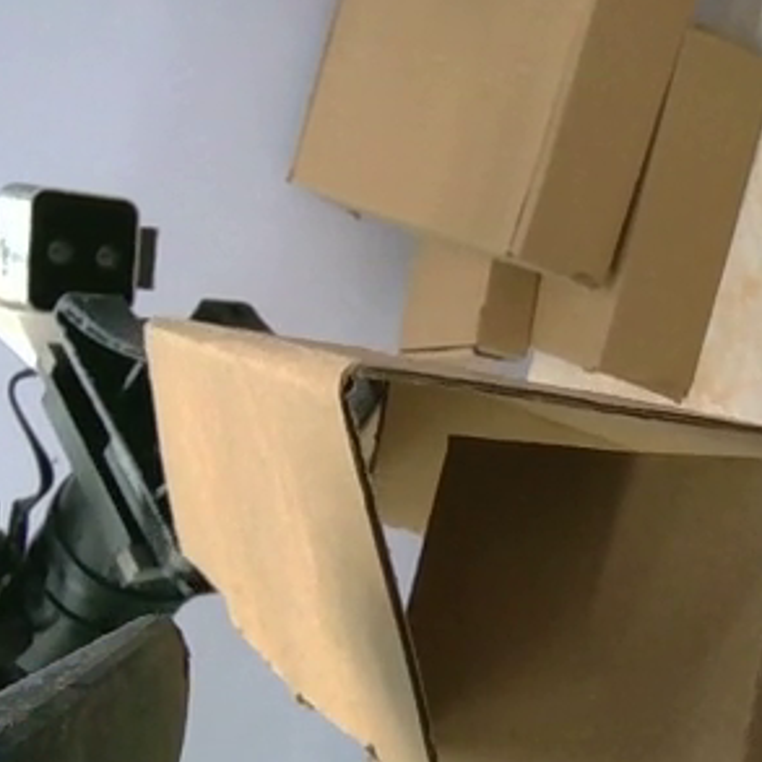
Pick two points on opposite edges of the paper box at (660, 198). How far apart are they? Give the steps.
Physical size ≈ 18.1 cm
Edge pixels: (603, 372), (715, 37)
Size in the image = √((715 − 603)² + (372 − 37)²) = 353 px
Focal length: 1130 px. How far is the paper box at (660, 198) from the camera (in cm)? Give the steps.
Depth = focal length × physical size ÷ size in the image = 1130 × 18.1 ÷ 353 = 57.9 cm
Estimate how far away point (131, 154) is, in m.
0.705
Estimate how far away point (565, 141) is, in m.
0.549
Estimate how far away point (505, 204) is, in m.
0.561
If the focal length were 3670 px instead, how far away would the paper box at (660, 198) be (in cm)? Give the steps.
Depth = focal length × physical size ÷ size in the image = 3670 × 18.1 ÷ 353 = 188.2 cm
